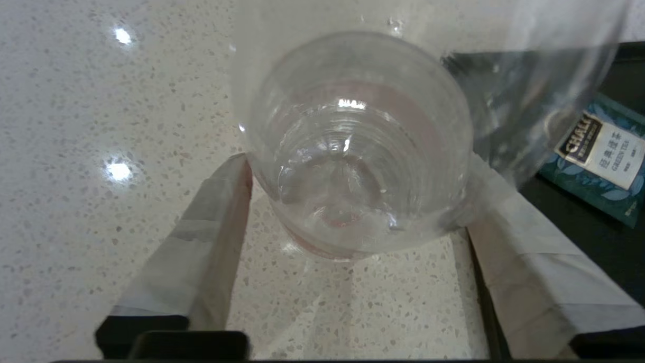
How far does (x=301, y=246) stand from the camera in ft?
0.686

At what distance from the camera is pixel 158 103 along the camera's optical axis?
9.11 inches

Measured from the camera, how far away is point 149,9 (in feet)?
0.821

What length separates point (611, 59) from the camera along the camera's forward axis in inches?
9.78

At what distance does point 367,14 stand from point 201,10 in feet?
0.403

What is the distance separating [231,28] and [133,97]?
84 mm

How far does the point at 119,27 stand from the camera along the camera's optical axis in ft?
0.804

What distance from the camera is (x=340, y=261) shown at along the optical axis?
0.685 feet

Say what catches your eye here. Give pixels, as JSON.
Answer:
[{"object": "water bottle", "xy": [357, 143]}]

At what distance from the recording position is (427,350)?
0.201 meters

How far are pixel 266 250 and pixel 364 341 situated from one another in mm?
79

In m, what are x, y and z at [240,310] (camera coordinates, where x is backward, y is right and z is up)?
(-0.200, -0.048, -0.075)

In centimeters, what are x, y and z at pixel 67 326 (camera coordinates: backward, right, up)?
(-19.2, -14.5, -8.2)

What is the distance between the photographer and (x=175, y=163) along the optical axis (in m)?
0.221

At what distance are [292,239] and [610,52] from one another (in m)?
0.264
